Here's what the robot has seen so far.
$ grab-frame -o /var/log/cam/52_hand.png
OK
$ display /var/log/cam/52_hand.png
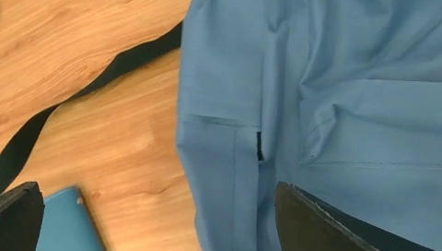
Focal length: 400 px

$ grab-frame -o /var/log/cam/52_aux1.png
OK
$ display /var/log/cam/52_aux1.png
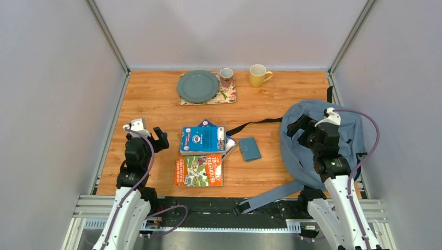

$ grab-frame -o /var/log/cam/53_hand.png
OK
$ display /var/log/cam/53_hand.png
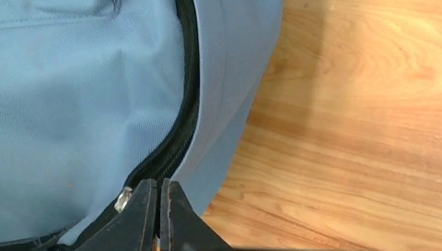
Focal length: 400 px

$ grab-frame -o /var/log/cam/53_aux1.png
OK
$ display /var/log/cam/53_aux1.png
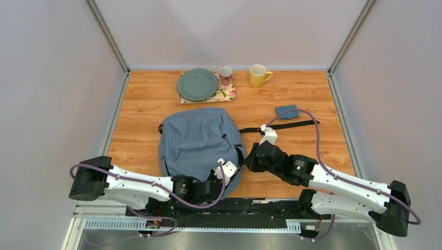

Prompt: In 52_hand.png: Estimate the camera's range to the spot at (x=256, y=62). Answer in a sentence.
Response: The distance between the lens and the spot at (x=256, y=62) is 29.2 cm.

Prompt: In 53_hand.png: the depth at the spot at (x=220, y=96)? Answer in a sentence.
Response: The camera is separated from the spot at (x=220, y=96) by 18.9 cm.

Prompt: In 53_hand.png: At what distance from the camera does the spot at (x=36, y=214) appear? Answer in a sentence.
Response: The spot at (x=36, y=214) is at a depth of 24.9 cm.

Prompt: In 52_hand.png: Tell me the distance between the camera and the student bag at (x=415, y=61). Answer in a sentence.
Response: Looking through the camera, the student bag at (x=415, y=61) is about 26.2 cm away.

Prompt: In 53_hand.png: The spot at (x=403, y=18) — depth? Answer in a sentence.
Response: The spot at (x=403, y=18) is at a depth of 23.0 cm.

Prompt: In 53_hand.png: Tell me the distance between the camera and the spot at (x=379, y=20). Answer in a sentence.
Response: The camera's distance to the spot at (x=379, y=20) comes out to 23.4 cm.

